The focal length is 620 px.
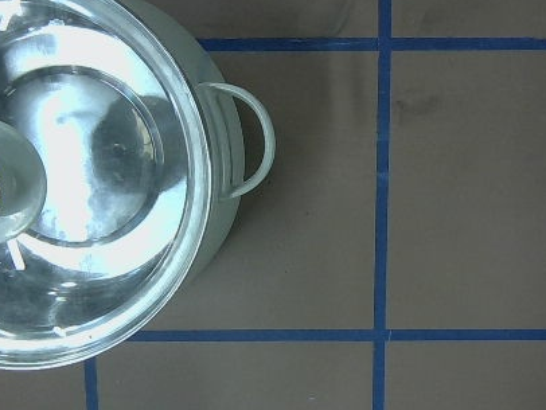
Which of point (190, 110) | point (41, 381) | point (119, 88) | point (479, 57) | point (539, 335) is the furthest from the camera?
point (41, 381)

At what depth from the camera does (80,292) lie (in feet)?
1.41

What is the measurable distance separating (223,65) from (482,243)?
25.3 cm

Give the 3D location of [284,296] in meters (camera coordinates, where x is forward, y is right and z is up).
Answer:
(0.521, 0.010, -0.076)

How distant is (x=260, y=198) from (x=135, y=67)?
148 mm

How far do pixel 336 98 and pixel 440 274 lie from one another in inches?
6.62

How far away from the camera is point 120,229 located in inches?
17.27

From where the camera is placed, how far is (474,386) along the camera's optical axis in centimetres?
52.0

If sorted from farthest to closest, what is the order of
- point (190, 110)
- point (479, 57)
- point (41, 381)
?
point (41, 381)
point (479, 57)
point (190, 110)

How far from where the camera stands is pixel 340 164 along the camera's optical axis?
1.631ft

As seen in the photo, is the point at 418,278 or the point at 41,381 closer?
the point at 418,278

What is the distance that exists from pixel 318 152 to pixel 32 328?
238 millimetres

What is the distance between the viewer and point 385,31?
47.5 centimetres

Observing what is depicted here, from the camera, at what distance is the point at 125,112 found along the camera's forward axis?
44.0cm

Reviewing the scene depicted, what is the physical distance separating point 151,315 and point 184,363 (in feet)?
0.54

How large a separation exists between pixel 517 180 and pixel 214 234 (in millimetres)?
248

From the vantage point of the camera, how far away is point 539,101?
473 mm

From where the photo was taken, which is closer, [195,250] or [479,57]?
[195,250]

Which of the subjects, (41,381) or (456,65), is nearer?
(456,65)

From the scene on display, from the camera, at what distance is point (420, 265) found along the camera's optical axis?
506 mm

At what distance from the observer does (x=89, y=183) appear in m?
0.43

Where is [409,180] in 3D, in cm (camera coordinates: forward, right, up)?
(49.4, 11.0, 2.0)

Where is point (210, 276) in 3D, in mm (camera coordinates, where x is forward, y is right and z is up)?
(524, -51, -59)
